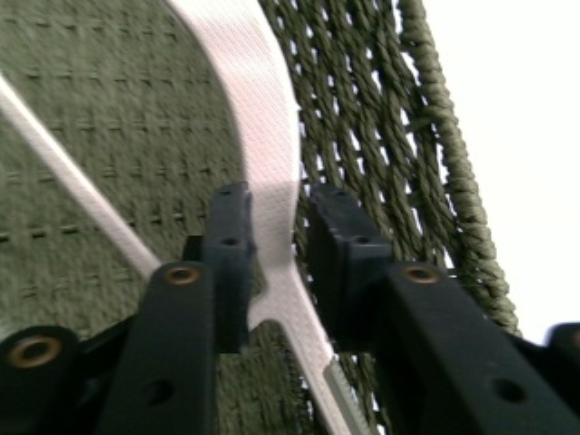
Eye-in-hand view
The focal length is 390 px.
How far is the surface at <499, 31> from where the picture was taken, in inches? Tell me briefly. Maybe 16 inches.
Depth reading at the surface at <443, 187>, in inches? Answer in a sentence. The camera is 5 inches from the surface at <443, 187>.
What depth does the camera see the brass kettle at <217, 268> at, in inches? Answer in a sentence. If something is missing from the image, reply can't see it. can't see it
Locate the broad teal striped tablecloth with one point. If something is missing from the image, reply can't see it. can't see it
